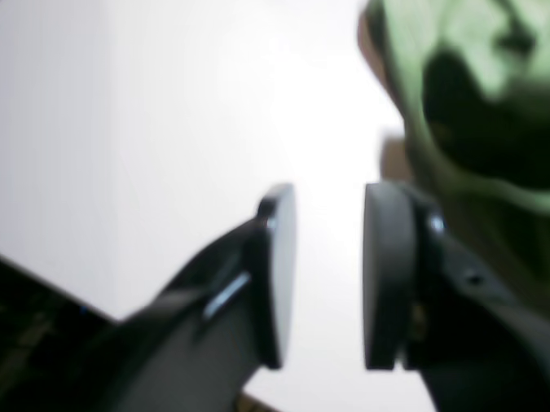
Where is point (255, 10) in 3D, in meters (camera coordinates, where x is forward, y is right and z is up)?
(0.284, -0.010, 0.119)

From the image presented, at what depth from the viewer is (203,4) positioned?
28.9 cm

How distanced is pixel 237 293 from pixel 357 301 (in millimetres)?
135

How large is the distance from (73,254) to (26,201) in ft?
0.13

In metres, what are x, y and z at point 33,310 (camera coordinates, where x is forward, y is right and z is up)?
(0.864, -0.436, -0.195)

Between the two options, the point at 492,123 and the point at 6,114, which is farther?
the point at 6,114

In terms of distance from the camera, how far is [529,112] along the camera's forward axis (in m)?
0.17

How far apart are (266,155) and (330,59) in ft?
0.24

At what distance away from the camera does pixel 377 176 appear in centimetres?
23.4

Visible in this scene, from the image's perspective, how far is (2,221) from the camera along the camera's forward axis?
241 mm

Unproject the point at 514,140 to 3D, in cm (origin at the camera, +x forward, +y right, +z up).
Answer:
(18.9, 10.8, 3.0)

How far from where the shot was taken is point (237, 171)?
0.792 ft

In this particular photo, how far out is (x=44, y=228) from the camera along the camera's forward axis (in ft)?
0.78

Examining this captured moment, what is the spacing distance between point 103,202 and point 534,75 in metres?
0.21

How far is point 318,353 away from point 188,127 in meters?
0.14

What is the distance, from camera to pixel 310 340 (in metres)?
0.21

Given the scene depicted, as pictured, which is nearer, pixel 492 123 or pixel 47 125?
pixel 492 123

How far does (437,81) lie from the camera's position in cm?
20.8

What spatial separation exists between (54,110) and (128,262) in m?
0.10

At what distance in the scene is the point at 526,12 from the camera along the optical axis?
23.1 cm

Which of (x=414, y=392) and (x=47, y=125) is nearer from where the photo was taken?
(x=414, y=392)
